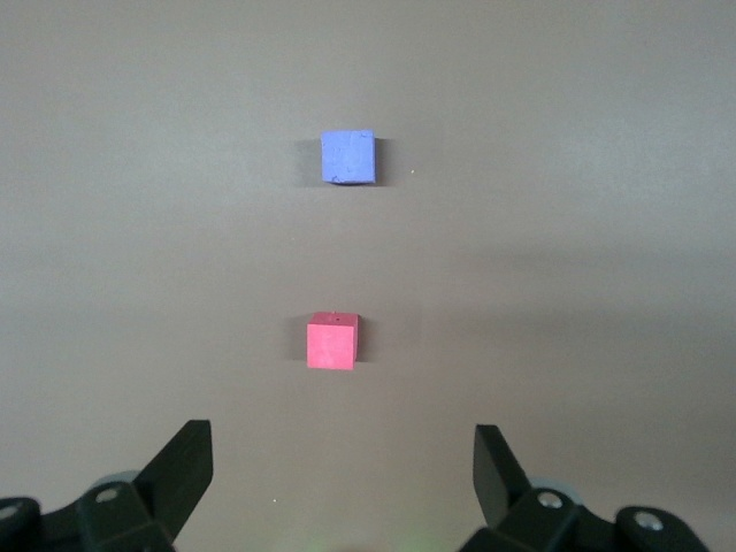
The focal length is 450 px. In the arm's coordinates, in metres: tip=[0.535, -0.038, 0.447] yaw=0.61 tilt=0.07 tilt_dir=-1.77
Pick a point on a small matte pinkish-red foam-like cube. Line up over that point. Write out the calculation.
Small matte pinkish-red foam-like cube: pixel (330, 330)
Where the gripper would land: (381, 280)
Gap right in the picture ≈ -0.065 m
Gap up in the picture ≈ -0.056 m
Picture right, in the arm's axes = (cos(yaw), sin(yaw)) = (cos(0.61), sin(0.61)) = (0.820, 0.573)
Picture up, in the arm's axes = (-sin(yaw), cos(yaw)) = (-0.573, 0.820)
Move = gap right × picture right + gap up × picture up = -0.065 × (0.820, 0.573) + (-0.056) × (-0.573, 0.820) = (-0.021, -0.083) m
Target = tip + move = (0.535, -0.038) + (-0.021, -0.083) = (0.514, -0.121) m
Length of the move = √((-0.021)² + (-0.083)²) = 0.086 m
Already lined up (within 0.02 m)? 0.086 ≥ 0.02, so no
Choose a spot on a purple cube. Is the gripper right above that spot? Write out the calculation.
Purple cube: pixel (349, 150)
Where the gripper would land: (381, 280)
Gap right in the picture ≈ -0.034 m
Gap up in the picture ≈ 0.166 m
Picture right, in the arm's axes = (cos(yaw), sin(yaw)) = (cos(0.61), sin(0.61)) = (0.820, 0.573)
Picture up, in the arm's axes = (-sin(yaw), cos(yaw)) = (-0.573, 0.820)
Move = gap right × picture right + gap up × picture up = -0.034 × (0.820, 0.573) + 0.166 × (-0.573, 0.820) = (-0.123, 0.117) m
Target = tip + move = (0.535, -0.038) + (-0.123, 0.117) = (0.412, 0.079) m
Length of the move = √((-0.123)² + 0.117²) = 0.170 m
Lined up (within 0.02 m)? 0.170 ≥ 0.02, so no
